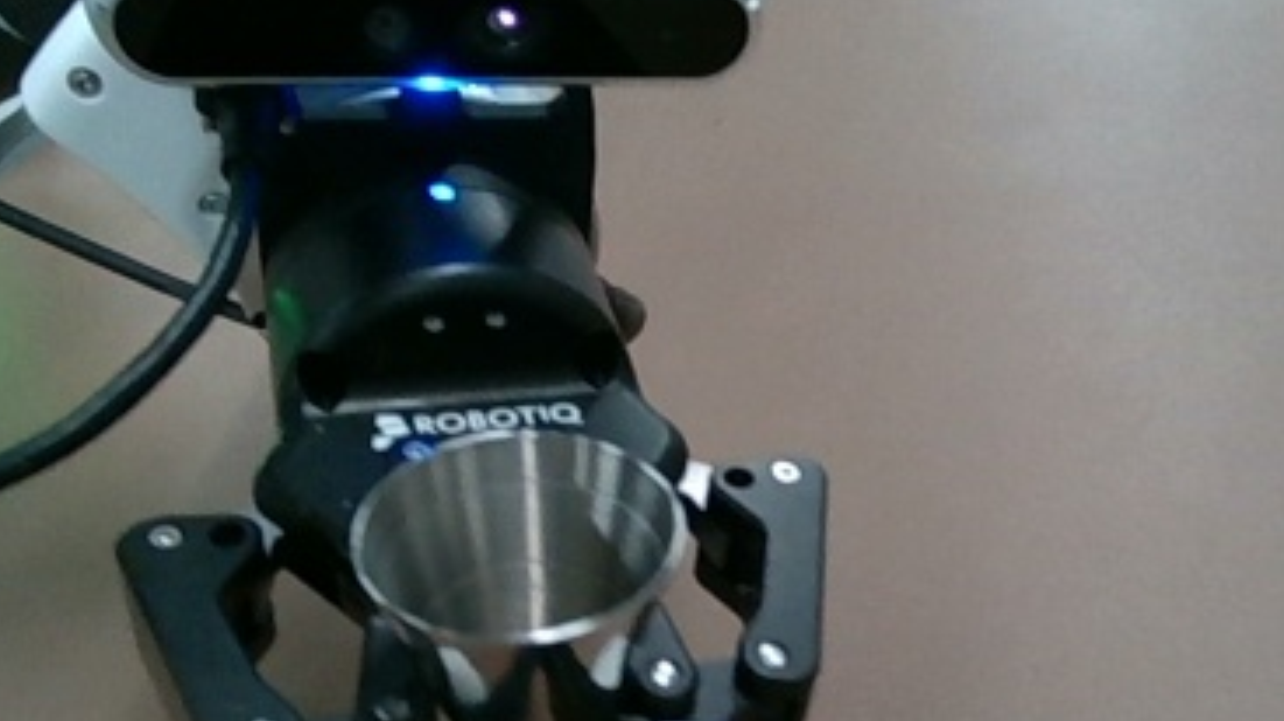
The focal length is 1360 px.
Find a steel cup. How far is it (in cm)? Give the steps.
Location: (523, 540)
Edge pixels: (427, 679), (643, 464)
Apparent size = √((643 − 427)² + (679 − 464)²) = 305 px
True size ≈ 4.5 cm
Depth = focal length × true size ÷ apparent size = 1360 × 4.5 ÷ 305 = 20.1 cm
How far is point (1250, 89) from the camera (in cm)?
59.6
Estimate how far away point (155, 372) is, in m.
0.25
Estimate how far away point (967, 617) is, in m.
0.39
